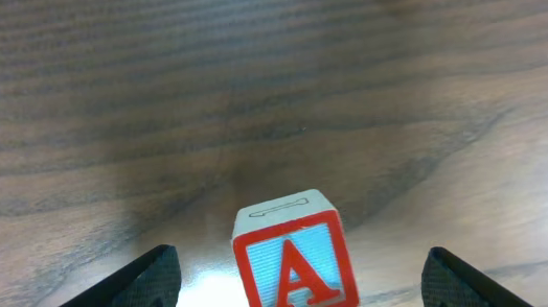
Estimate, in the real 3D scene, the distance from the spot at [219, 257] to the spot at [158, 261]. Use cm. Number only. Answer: 3.8
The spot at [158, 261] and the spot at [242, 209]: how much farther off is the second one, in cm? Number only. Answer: 3.2
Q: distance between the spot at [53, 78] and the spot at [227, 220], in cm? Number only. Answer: 7.4
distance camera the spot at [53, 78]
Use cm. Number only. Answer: 11.5
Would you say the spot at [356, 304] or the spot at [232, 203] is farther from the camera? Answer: spot at [232, 203]
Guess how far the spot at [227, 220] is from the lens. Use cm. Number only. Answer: 12.1
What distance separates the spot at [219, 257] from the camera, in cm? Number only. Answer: 12.2
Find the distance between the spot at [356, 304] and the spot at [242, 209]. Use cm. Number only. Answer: 4.9
